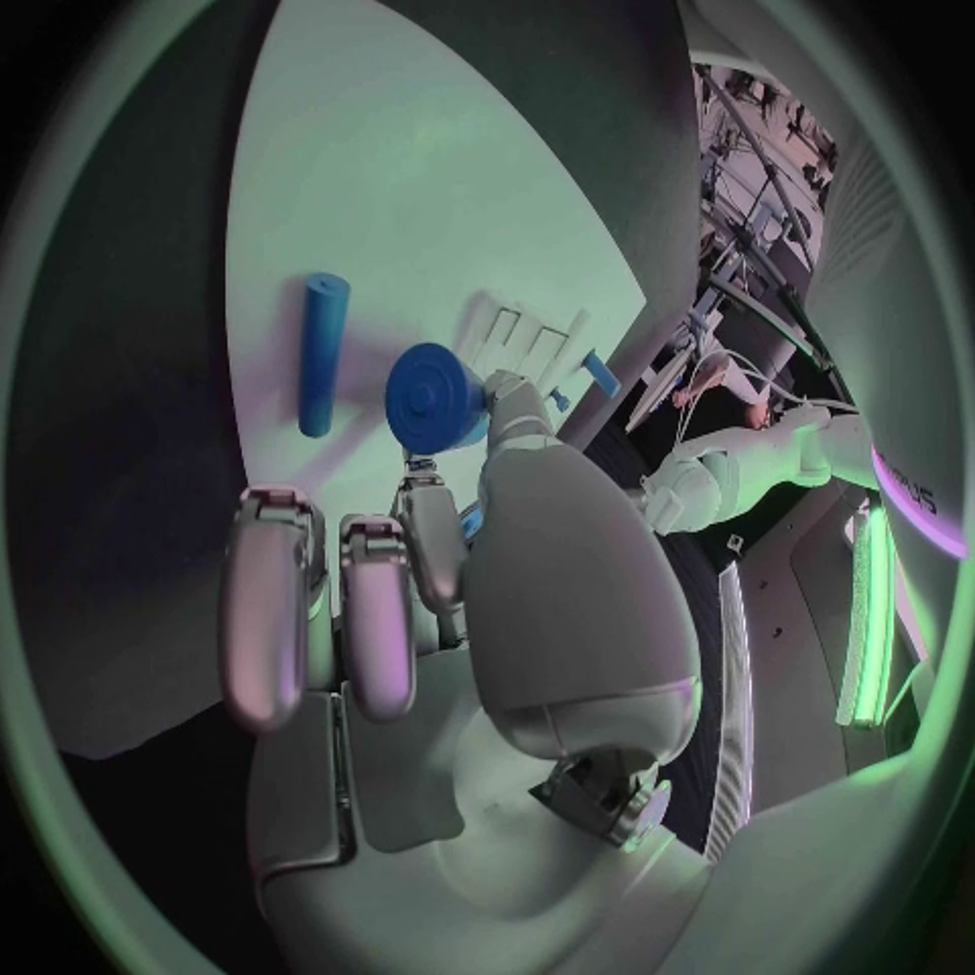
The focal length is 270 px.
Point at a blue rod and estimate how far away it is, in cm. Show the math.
Location: (319, 352)
Opposite edges: (314, 438), (328, 274)
Size in the image = sqrt((328 - 314)^2 + (438 - 274)^2) = 165 px
True size ≈ 5.0 cm
Distance from the camera = focal length * true size / size in the image = 270 * 5.0 / 165 = 8.2 cm
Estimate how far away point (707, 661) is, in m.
1.42
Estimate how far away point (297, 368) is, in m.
0.09
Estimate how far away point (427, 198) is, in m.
0.08
